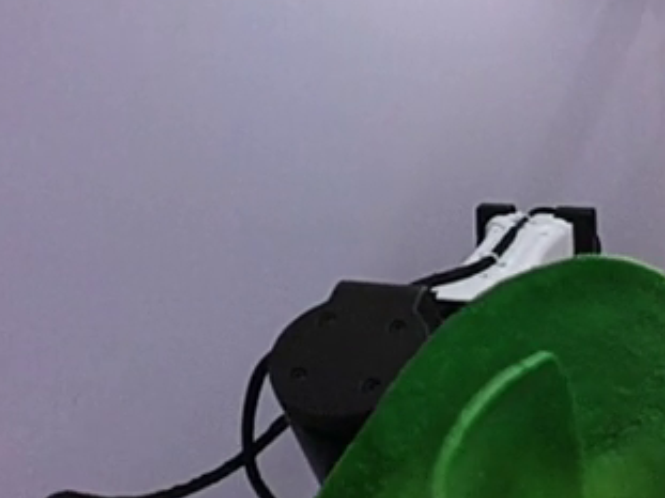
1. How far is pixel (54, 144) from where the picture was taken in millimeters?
726 millimetres.
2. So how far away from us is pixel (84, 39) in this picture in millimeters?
703 millimetres.
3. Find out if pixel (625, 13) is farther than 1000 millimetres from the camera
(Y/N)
N.
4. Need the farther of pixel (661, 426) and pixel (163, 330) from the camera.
Pixel (163, 330).
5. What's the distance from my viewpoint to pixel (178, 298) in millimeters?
758 millimetres.
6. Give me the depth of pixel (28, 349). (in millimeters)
774 millimetres.
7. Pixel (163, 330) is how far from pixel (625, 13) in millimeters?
592 millimetres.
